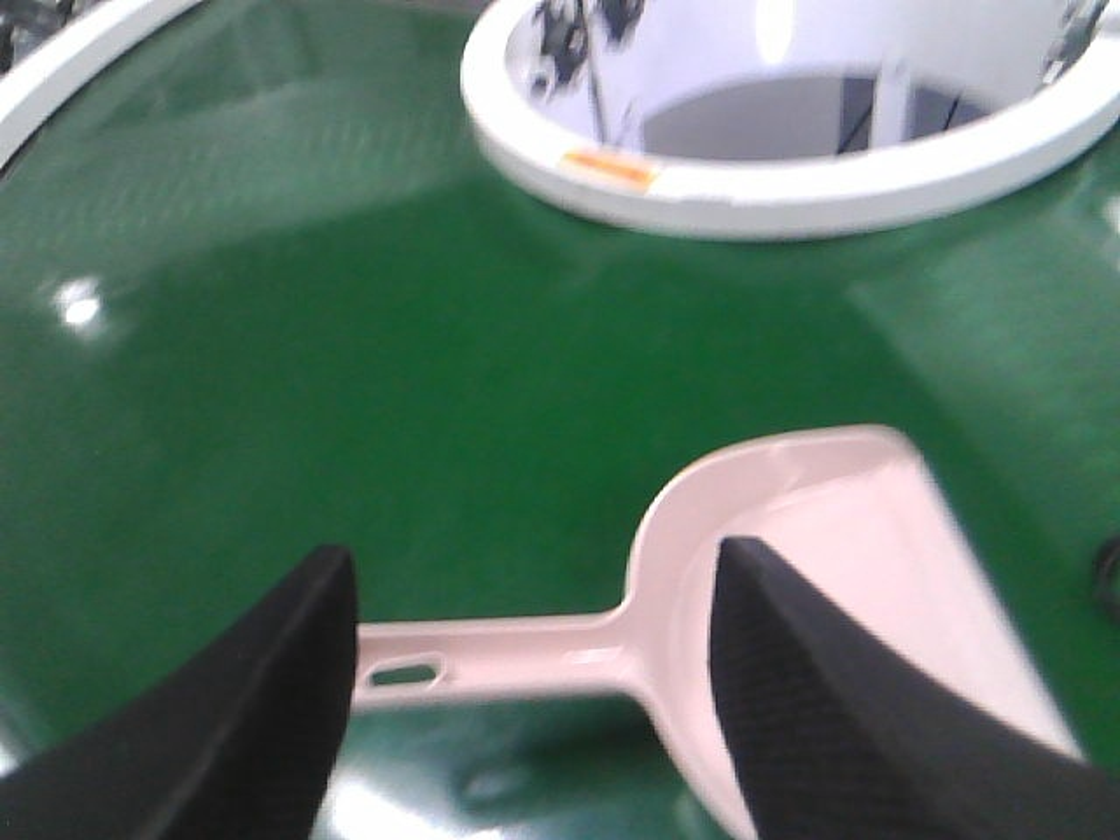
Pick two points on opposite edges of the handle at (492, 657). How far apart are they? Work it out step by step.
Real span ≈ 3.1 cm
Edges: (490, 619), (495, 698)
Apparent span = sqrt((495 - 490)^2 + (698 - 619)^2) = 79 px
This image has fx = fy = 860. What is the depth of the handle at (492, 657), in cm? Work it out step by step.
Distance from the camera = focal length * real span / apparent span = 860 * 3.1 / 79 = 33.7 cm
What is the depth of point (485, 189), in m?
0.707
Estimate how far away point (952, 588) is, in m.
0.404
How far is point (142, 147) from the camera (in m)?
0.873
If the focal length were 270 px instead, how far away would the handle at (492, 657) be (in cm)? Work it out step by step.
Distance from the camera = focal length * real span / apparent span = 270 * 3.1 / 79 = 10.6 cm
